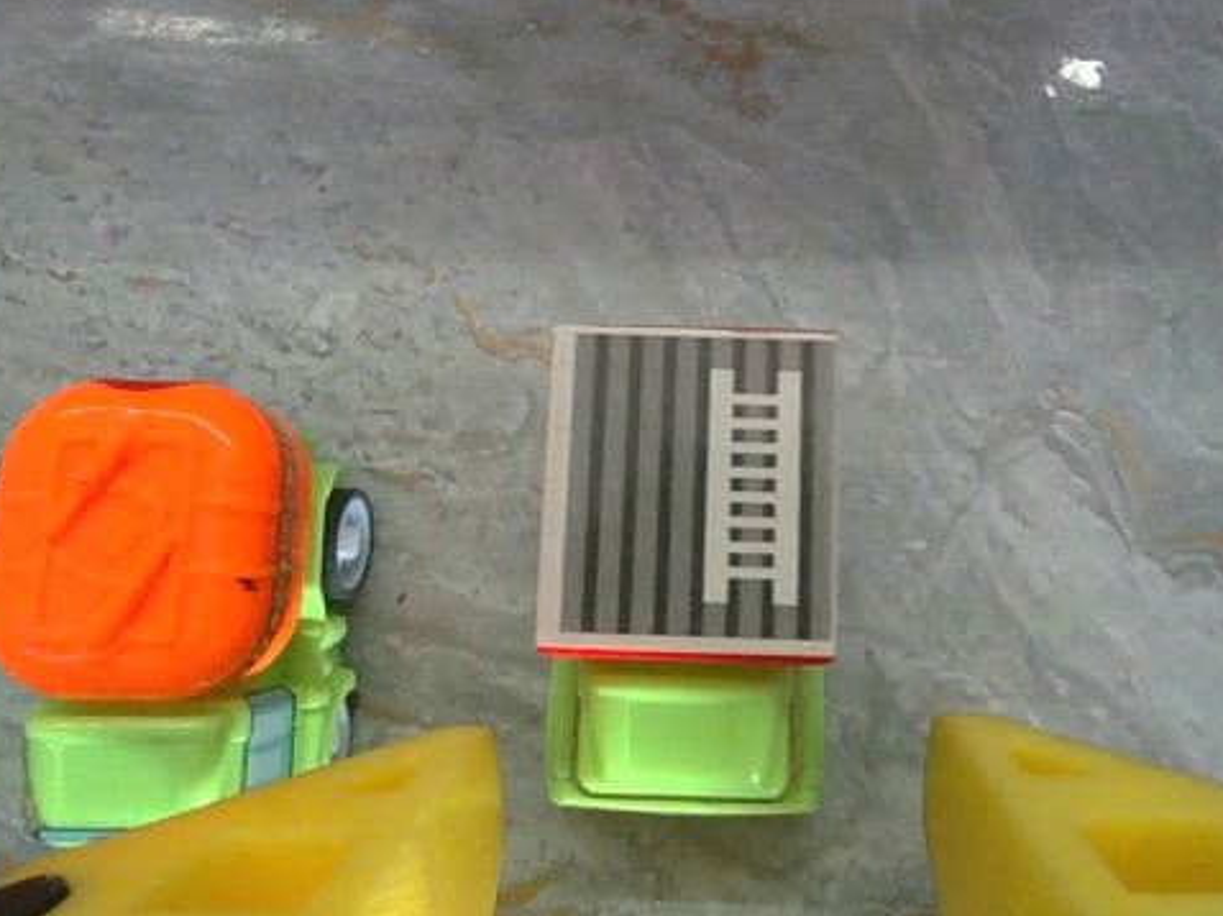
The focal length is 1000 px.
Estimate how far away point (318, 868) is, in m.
0.072
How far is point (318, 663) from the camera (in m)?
0.110
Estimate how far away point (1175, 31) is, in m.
0.134
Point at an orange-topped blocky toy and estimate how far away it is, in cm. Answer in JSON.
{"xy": [152, 523], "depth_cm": 8.8}
